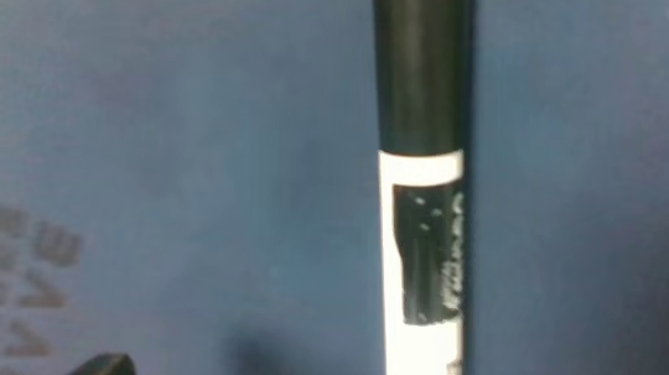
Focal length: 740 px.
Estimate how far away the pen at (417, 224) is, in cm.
13.7
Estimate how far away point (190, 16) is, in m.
0.139
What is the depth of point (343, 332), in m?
0.158
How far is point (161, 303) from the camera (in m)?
0.158
